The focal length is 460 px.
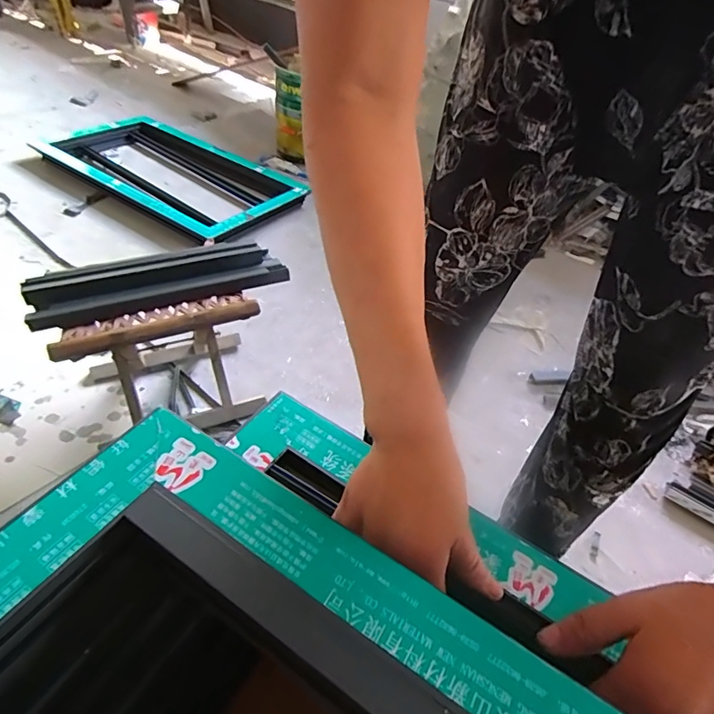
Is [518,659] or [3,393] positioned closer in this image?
[518,659]

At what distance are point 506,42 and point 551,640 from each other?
18.36 inches

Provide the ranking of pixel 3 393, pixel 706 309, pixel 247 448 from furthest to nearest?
pixel 3 393 → pixel 706 309 → pixel 247 448

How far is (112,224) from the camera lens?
4.703 feet

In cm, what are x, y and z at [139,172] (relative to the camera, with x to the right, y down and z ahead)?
(-82.1, -69.6, 174.4)

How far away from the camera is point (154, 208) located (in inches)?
56.99

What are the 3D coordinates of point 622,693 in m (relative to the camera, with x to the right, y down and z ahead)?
(0.149, 0.189, 0.260)

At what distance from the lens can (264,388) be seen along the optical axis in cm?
103.1

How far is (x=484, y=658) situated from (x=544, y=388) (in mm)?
981

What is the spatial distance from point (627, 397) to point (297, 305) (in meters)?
0.921

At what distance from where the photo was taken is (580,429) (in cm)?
55.9

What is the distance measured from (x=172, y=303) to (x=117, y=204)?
0.948m

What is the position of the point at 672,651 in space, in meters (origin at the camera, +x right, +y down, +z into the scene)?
(0.172, 0.160, 0.252)

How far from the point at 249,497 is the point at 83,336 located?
58.3 centimetres

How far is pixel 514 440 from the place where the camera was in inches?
42.09

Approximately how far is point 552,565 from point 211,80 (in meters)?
2.800

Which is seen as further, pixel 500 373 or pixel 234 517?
pixel 500 373

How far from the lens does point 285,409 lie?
411 mm

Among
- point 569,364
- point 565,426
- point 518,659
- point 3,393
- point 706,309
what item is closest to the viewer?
point 518,659

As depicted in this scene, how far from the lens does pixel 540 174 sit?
1.497 feet

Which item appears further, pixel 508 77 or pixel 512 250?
pixel 512 250

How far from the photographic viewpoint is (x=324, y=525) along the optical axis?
0.891 feet

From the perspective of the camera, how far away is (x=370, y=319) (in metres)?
0.292
